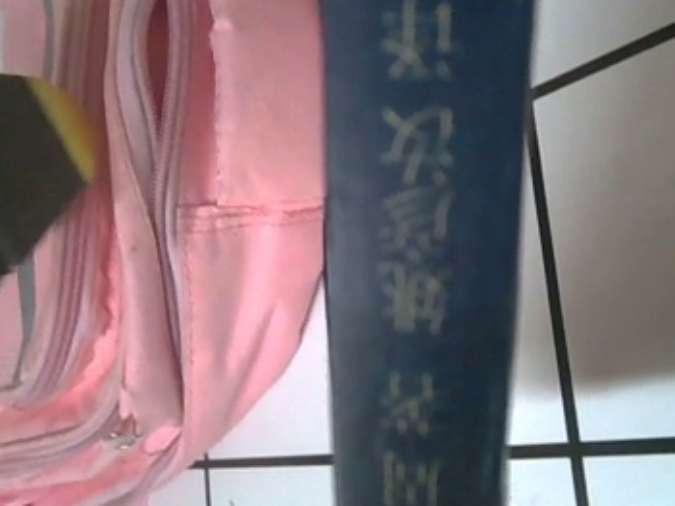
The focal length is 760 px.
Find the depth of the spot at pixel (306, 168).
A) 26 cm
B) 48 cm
A
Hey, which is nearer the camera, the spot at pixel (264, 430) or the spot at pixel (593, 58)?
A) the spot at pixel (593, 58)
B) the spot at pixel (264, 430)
A
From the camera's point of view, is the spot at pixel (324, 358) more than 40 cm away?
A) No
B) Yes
A
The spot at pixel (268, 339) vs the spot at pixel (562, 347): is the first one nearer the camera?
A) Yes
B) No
B
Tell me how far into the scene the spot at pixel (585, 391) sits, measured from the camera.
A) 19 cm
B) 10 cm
A
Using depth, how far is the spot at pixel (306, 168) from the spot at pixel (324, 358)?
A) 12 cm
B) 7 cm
B
